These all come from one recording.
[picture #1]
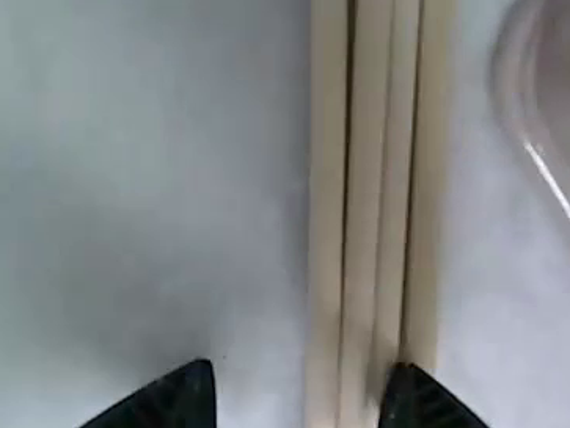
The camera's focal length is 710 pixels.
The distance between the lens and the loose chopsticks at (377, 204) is 0.139 metres.
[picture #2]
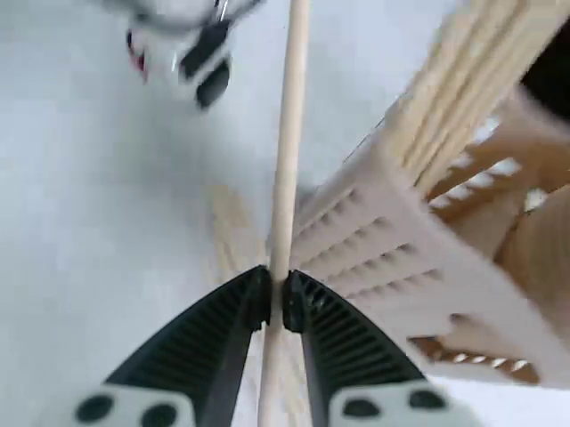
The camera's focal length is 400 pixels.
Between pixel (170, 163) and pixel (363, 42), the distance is 0.232 metres.
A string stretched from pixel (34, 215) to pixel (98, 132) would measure 0.071 metres.
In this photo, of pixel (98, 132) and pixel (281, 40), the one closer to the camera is pixel (98, 132).
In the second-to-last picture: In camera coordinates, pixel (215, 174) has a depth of 0.135 metres.
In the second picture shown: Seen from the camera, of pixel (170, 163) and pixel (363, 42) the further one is pixel (363, 42).
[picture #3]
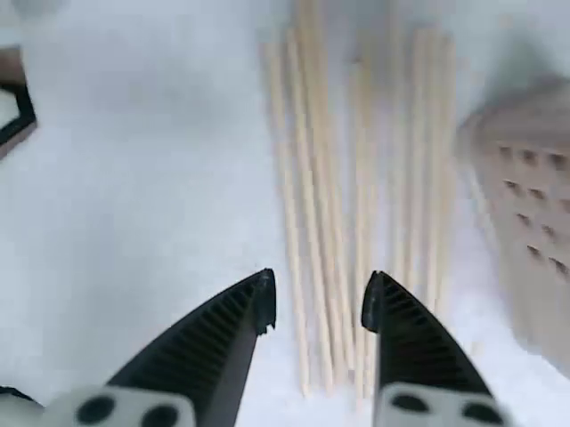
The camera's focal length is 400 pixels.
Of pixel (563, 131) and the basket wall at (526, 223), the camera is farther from the basket wall at (526, 223).
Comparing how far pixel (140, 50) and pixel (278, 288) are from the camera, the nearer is pixel (140, 50).
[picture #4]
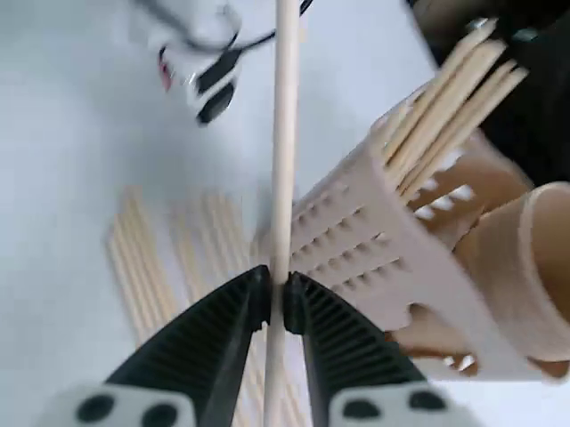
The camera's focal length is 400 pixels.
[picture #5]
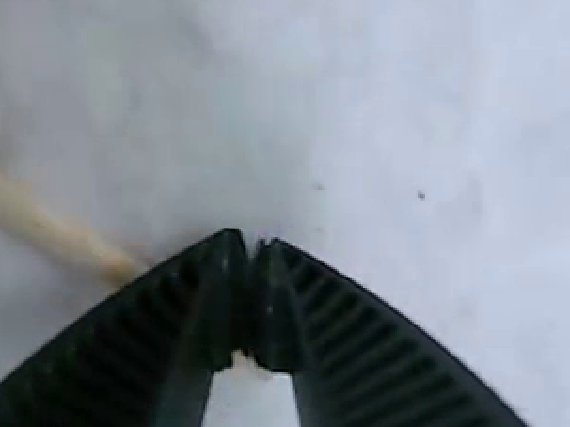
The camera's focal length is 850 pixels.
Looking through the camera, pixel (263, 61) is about 0.139 metres away.
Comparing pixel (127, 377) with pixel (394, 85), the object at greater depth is pixel (394, 85).
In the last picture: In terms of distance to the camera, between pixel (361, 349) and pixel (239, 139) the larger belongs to pixel (239, 139).
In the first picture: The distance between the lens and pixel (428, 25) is 0.136 metres.
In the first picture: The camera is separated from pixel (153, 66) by 0.129 metres.
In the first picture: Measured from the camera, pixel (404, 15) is 0.134 metres away.
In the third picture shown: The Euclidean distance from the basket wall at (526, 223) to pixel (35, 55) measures 0.231 metres.
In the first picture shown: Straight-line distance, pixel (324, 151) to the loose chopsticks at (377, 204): 0.015 metres.
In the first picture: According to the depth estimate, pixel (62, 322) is 0.133 metres from the camera.
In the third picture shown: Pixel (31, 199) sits 0.195 metres from the camera.
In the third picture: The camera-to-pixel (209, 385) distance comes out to 0.082 metres.
